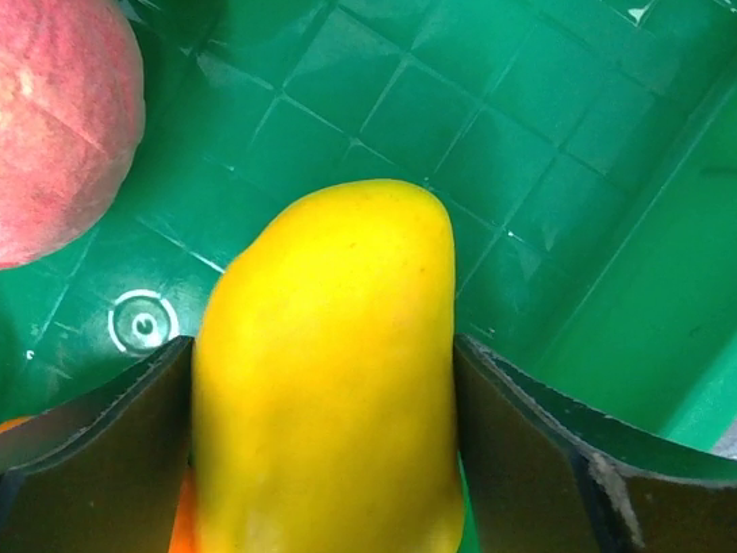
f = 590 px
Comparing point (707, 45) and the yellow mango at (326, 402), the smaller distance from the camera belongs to the yellow mango at (326, 402).
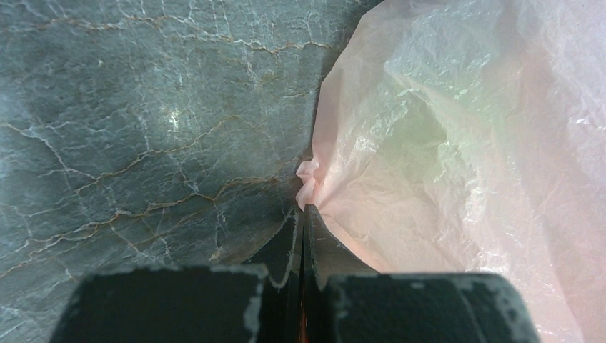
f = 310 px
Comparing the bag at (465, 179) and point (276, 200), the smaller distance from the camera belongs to point (276, 200).
